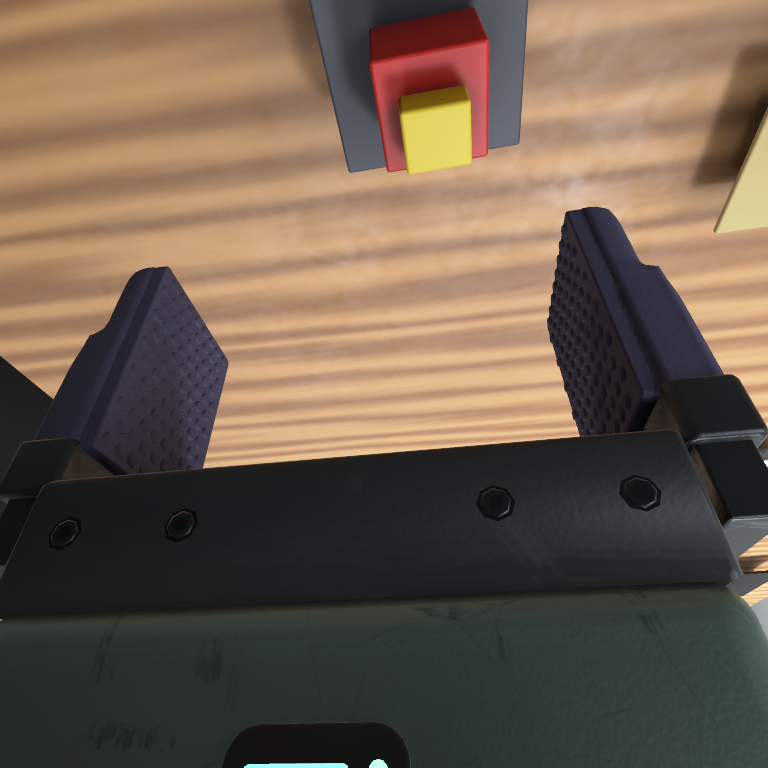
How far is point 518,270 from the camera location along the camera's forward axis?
0.52m

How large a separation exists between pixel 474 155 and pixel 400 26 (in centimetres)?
7.8

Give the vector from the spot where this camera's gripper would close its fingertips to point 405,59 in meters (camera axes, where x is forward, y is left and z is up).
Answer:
(0.112, -0.014, 0.139)

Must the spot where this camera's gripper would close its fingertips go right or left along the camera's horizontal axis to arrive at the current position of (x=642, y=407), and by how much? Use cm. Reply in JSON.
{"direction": "right", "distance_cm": 4.6}

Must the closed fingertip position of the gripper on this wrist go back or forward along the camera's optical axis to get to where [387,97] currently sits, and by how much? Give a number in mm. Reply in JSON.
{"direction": "forward", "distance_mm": 126}

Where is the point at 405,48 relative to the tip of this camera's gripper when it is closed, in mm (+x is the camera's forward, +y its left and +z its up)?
(116, -14, 147)

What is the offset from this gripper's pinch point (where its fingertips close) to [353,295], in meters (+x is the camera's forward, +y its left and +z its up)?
(0.410, 0.031, 0.076)

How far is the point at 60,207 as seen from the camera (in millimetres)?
444

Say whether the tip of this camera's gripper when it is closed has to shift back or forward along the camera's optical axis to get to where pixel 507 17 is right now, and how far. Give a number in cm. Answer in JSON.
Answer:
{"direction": "forward", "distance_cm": 14.4}

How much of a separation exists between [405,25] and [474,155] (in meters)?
0.08

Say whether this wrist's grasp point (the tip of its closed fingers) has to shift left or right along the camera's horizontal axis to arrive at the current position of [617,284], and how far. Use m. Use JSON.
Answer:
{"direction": "right", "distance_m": 0.048}

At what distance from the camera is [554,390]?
0.69 meters

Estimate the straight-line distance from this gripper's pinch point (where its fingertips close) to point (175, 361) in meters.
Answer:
0.05

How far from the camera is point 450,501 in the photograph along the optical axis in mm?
64

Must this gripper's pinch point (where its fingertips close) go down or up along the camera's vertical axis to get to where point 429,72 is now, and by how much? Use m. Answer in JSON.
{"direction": "up", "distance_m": 0.136}

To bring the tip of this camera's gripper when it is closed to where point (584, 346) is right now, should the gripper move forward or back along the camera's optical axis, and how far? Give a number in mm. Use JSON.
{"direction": "back", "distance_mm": 26}

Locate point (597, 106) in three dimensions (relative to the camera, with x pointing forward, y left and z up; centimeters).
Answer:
(38.7, -17.1, 22.2)

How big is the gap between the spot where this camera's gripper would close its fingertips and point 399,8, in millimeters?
232

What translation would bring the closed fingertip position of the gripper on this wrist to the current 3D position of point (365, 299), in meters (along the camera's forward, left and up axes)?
(0.415, 0.017, 0.072)

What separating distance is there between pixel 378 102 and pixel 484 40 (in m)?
0.06
